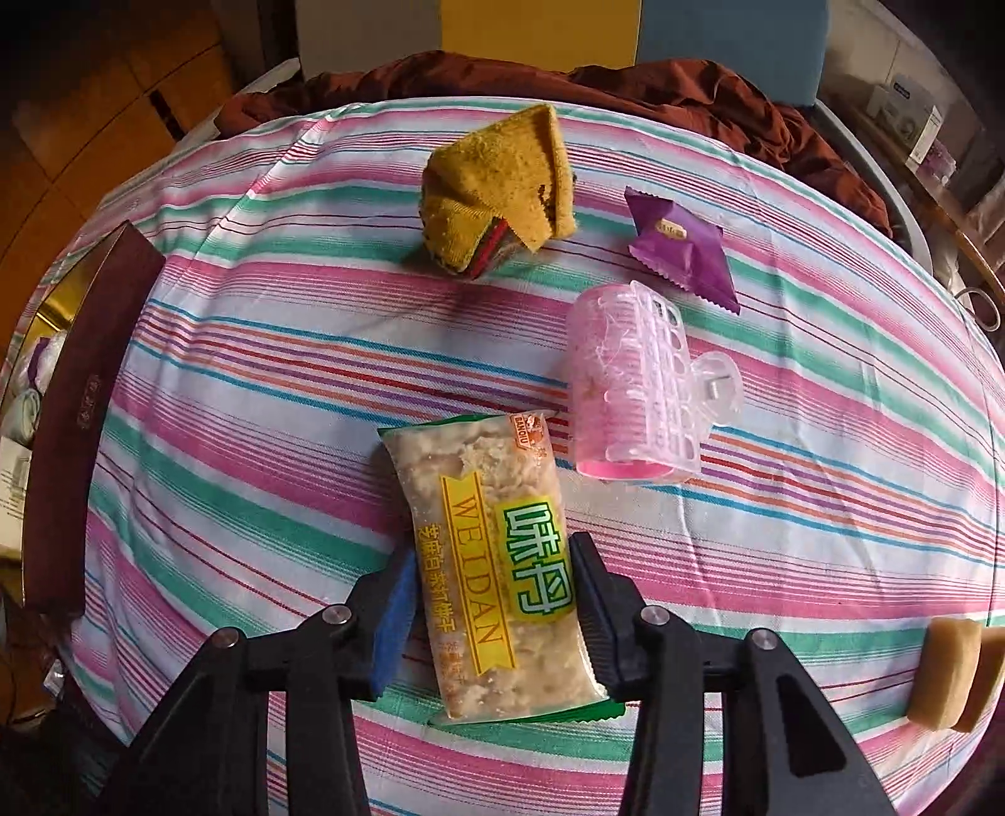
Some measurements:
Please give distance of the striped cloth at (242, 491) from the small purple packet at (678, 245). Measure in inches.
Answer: 8.2
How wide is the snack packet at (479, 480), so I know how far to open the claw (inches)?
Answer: 1.6
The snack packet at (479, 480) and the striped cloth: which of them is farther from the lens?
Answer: striped cloth
